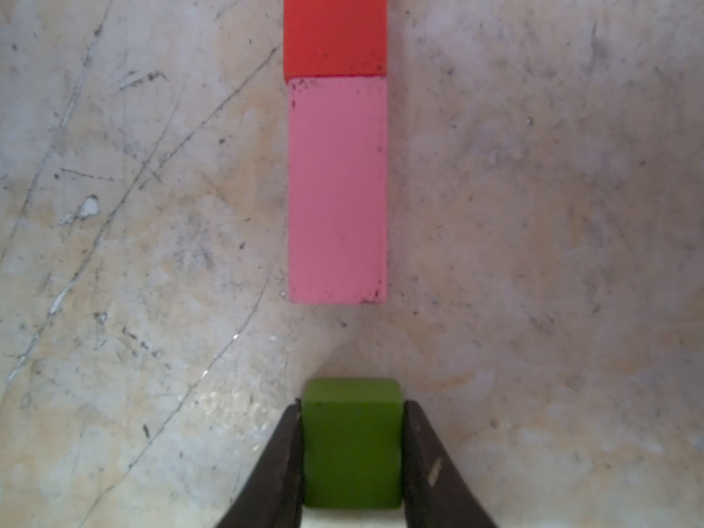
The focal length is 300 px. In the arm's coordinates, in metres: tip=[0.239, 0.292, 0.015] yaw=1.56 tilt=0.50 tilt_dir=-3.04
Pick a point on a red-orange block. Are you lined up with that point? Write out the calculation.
Red-orange block: pixel (336, 31)
Spot straight below the gripper: (349, 429)
Error right in the image: about -0.003 m
Error up in the image: about 0.111 m
Image right, in the arm's axes = (cos(yaw), sin(yaw)) = (cos(1.56), sin(1.56)) = (0.011, 1.000)
Image up, in the arm's axes = (-sin(yaw), cos(yaw)) = (-1.000, 0.011)
Move = error right * image right + error up * image up = -0.003 * (0.011, 1.000) + 0.111 * (-1.000, 0.011) = (-0.111, -0.002) m
New position = tip + move = (0.239, 0.292) + (-0.111, -0.002) = (0.128, 0.290) m
Length of the move = sqrt((-0.111)^2 + (-0.002)^2) = 0.111 m
Lined up (within 0.02 m)? 0.111 >= 0.02, so no
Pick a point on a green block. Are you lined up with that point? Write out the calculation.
Green block: pixel (351, 409)
Spot straight below the gripper: (349, 429)
Error right in the image: about 0.001 m
Error up in the image: about 0.010 m
Image right, in the arm's axes = (cos(yaw), sin(yaw)) = (cos(1.56), sin(1.56)) = (0.011, 1.000)
Image up, in the arm's axes = (-sin(yaw), cos(yaw)) = (-1.000, 0.011)
Move = error right * image right + error up * image up = 0.001 * (0.011, 1.000) + 0.010 * (-1.000, 0.011) = (-0.010, 0.001) m
New position = tip + move = (0.239, 0.292) + (-0.010, 0.001) = (0.229, 0.293) m
Length of the move = sqrt((-0.010)^2 + 0.001^2) = 0.010 m
Lined up (within 0.02 m)? 0.010 < 0.02, so yes
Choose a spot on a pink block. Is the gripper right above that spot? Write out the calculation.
Pink block: pixel (339, 107)
Spot straight below the gripper: (349, 429)
Error right in the image: about -0.003 m
Error up in the image: about 0.092 m
Image right, in the arm's axes = (cos(yaw), sin(yaw)) = (cos(1.56), sin(1.56)) = (0.011, 1.000)
Image up, in the arm's axes = (-sin(yaw), cos(yaw)) = (-1.000, 0.011)
Move = error right * image right + error up * image up = -0.003 * (0.011, 1.000) + 0.092 * (-1.000, 0.011) = (-0.092, -0.002) m
New position = tip + move = (0.239, 0.292) + (-0.092, -0.002) = (0.147, 0.290) m
Length of the move = sqrt((-0.092)^2 + (-0.002)^2) = 0.092 m
Lined up (within 0.02 m)? 0.092 >= 0.02, so no
